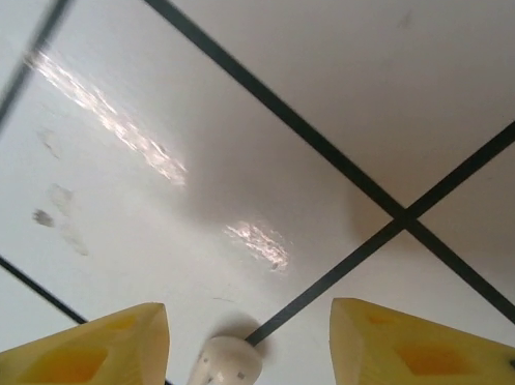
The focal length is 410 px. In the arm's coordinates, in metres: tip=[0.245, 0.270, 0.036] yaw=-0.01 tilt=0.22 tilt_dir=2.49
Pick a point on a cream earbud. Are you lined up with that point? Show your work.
Cream earbud: pixel (228, 368)
Going straight down, the gripper lands at: (261, 262)
Gap right in the picture ≈ -0.009 m
Gap up in the picture ≈ -0.034 m
Picture right, in the arm's axes = (cos(yaw), sin(yaw)) = (cos(-0.01), sin(-0.01)) = (1.000, -0.010)
Picture up, in the arm's axes = (-sin(yaw), cos(yaw)) = (0.010, 1.000)
Move = gap right × picture right + gap up × picture up = -0.009 × (1.000, -0.010) + (-0.034) × (0.010, 1.000) = (-0.009, -0.034) m
New position = tip + move = (0.245, 0.270) + (-0.009, -0.034) = (0.236, 0.236) m
Length of the move = √((-0.009)² + (-0.034)²) = 0.035 m
Lined up (within 0.02 m)? 0.035 ≥ 0.02, so no
